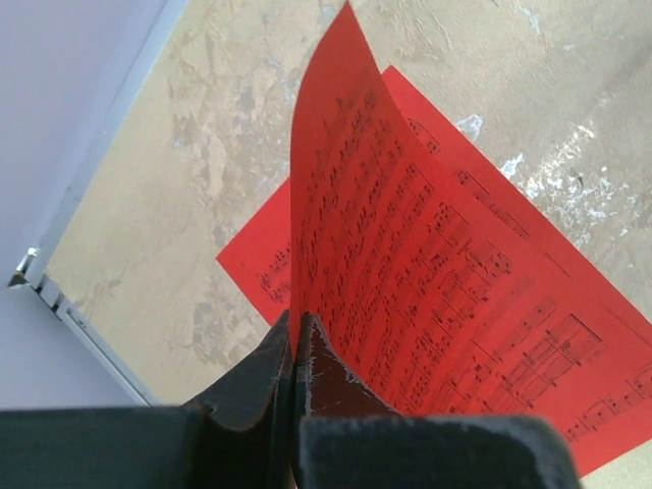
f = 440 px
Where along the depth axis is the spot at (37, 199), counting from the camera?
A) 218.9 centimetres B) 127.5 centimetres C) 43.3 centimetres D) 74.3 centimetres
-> C)
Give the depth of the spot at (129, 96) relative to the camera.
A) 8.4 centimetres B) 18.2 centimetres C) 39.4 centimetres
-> C)
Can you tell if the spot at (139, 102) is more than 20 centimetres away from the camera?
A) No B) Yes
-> B)
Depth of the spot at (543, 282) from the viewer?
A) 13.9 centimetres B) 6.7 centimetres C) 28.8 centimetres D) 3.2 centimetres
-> C)
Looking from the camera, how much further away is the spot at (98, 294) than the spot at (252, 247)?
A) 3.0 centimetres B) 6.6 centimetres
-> B)
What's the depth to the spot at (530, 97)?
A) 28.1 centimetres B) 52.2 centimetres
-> A)
